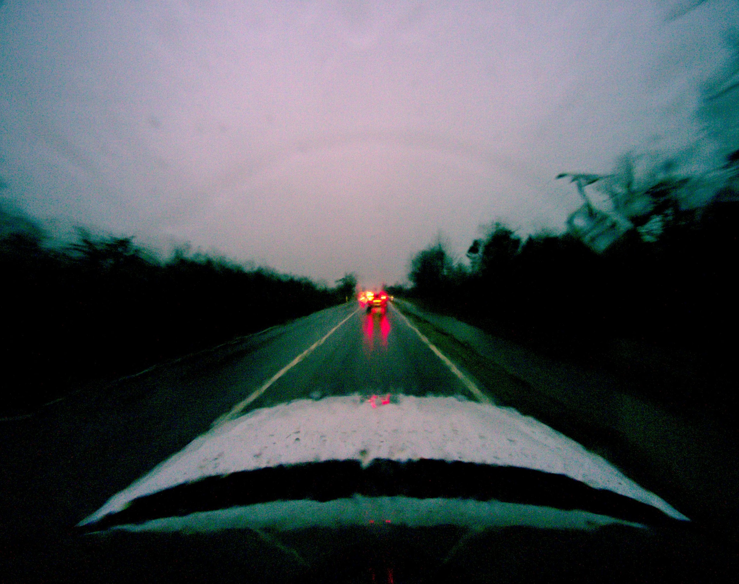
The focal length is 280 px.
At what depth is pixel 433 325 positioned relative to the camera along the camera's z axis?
13257mm

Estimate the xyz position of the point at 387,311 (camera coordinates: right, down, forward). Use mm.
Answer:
(962, 1566, 20836)

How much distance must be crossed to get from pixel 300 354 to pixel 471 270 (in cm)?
2974

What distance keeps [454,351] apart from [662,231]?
42.3 m

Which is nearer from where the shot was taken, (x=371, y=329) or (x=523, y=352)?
(x=523, y=352)

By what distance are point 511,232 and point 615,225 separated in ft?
47.0

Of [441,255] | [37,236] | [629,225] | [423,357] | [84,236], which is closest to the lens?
[423,357]

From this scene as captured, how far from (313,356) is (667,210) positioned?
42.4 meters

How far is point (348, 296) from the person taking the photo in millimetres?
52098

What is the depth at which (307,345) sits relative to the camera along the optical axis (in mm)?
7786

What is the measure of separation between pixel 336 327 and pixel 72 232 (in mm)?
20012

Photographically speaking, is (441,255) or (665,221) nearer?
(665,221)

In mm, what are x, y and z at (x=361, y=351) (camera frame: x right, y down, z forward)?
(-349, 1552, 7155)

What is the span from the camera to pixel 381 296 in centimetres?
2121

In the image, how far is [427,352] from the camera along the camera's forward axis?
681 centimetres

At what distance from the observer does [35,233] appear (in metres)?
15.7

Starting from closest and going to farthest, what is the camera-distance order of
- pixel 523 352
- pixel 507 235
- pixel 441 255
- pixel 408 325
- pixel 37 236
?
pixel 523 352 < pixel 408 325 < pixel 37 236 < pixel 507 235 < pixel 441 255

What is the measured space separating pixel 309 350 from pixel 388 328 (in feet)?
45.4

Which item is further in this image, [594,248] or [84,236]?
[84,236]

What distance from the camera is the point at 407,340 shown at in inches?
334

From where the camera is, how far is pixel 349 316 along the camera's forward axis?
18033 millimetres

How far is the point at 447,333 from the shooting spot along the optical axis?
10.9m

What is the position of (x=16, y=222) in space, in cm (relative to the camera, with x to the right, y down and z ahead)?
(-2312, -433, 1784)
